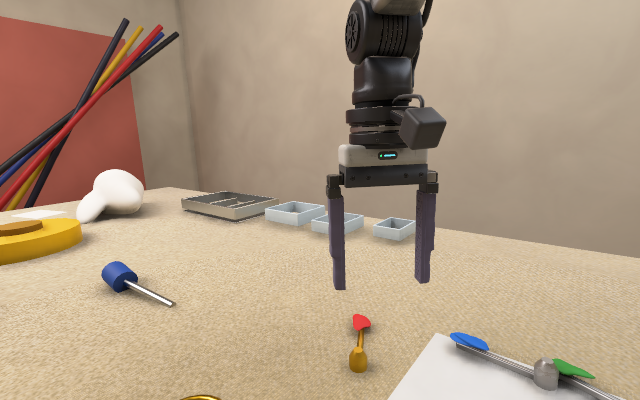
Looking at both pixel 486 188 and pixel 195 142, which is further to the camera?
pixel 195 142

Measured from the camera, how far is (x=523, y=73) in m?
1.326

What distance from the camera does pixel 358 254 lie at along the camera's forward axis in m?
0.684

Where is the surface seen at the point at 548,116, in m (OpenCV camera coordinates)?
(0.914, -0.334, 1.300)

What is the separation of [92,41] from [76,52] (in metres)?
0.136

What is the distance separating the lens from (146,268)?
0.648m

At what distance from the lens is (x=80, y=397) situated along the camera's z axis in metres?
0.327

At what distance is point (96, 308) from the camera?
50.0cm

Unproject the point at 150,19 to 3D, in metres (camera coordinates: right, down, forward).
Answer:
(-1.337, -1.423, 2.562)

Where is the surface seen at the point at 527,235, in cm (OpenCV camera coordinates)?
(90.7, 15.5, 142.0)

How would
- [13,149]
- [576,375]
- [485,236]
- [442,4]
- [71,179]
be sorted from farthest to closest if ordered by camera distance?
1. [71,179]
2. [13,149]
3. [442,4]
4. [485,236]
5. [576,375]

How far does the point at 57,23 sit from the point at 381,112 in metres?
2.773

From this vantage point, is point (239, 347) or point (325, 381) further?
point (239, 347)

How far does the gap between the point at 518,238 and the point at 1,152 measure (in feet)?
9.351

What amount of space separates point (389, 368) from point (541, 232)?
4.431 ft

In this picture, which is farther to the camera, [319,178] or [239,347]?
[319,178]

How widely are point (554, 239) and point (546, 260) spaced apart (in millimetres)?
923

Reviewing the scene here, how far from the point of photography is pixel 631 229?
3.952 feet

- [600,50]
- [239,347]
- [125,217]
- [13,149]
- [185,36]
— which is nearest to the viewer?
[239,347]

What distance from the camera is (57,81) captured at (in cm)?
209.7

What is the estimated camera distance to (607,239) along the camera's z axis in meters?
1.253

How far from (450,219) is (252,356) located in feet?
4.724

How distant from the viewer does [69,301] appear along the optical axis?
1.721 feet
